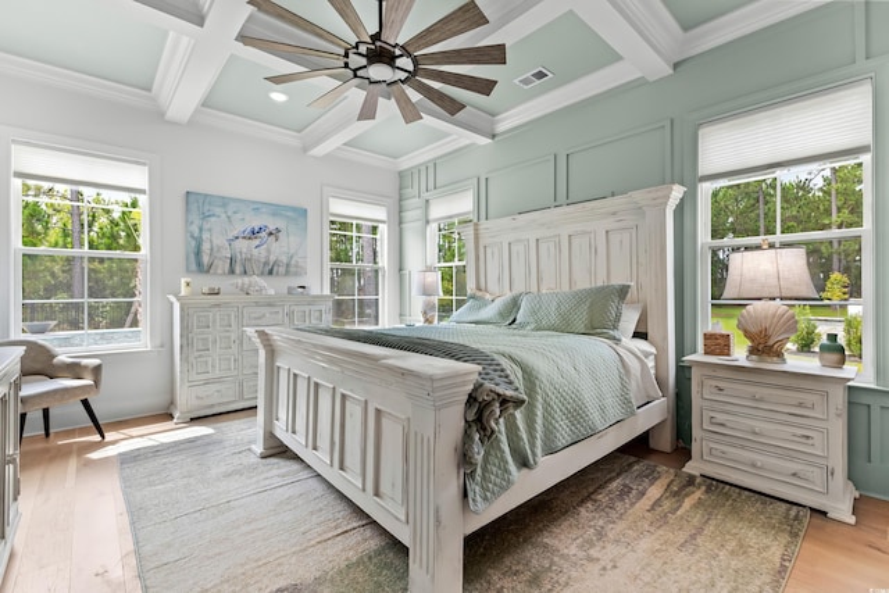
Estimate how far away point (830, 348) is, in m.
2.156
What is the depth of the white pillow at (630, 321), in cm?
295.9
